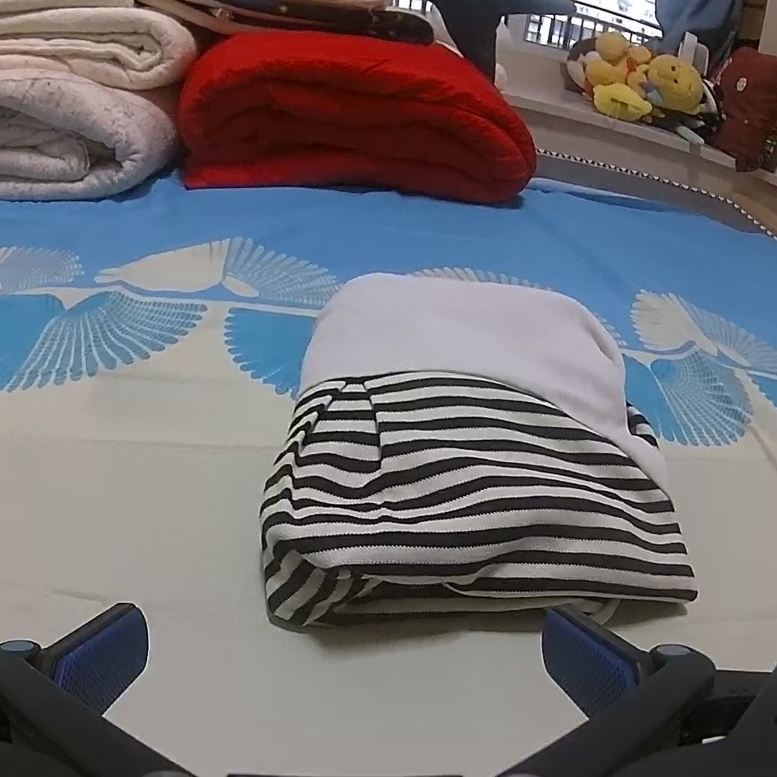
Quick check: the striped garment wider than 30 cm? Yes or no?
no
Who is nearer to the camera, the striped garment or the red knit?
That would be the striped garment.
